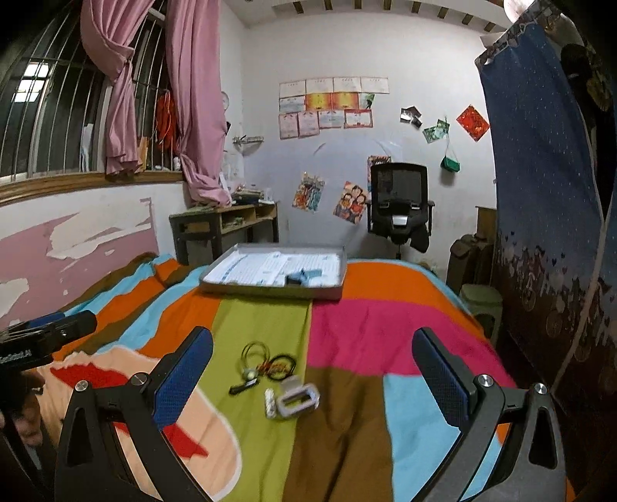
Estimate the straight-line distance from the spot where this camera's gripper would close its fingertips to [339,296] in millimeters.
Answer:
370

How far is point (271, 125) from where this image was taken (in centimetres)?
222.1

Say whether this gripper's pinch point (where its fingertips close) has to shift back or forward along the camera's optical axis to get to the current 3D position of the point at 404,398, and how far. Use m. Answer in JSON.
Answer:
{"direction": "forward", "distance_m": 0.175}

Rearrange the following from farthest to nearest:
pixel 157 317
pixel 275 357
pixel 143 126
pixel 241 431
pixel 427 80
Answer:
pixel 427 80 → pixel 143 126 → pixel 157 317 → pixel 275 357 → pixel 241 431

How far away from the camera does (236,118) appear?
2132 mm

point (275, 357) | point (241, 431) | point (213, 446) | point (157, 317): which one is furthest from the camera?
point (157, 317)

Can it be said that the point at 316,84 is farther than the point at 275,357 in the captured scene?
Yes

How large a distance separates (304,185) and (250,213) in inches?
31.45

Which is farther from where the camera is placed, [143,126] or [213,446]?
[143,126]

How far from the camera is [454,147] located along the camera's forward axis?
1.923 m

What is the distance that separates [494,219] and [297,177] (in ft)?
6.080

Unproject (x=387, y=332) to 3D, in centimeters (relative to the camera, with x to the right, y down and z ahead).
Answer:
(14.9, 13.9, 42.9)

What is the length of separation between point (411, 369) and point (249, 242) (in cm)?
236.9

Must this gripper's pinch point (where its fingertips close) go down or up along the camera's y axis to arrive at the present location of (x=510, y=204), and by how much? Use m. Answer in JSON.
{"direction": "up", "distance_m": 0.301}

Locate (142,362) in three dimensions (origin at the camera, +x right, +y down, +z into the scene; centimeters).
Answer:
(-35.2, 21.2, 37.0)

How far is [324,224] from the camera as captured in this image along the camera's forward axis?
2.422 metres

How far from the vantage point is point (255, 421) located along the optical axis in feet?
0.945

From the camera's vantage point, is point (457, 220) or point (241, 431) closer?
point (241, 431)

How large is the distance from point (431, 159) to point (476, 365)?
2.266m

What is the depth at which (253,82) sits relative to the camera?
2.098 m

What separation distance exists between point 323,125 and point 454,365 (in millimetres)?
2502

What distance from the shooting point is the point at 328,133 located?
7.068 feet

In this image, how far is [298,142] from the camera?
223.0cm

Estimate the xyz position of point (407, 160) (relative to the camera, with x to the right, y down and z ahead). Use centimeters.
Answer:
(96.2, -100.1, 208.0)

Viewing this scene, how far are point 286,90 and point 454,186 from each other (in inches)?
80.46

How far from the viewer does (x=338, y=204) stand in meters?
2.338

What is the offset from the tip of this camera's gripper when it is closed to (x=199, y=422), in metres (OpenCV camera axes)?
(-0.164, 0.202, 0.131)
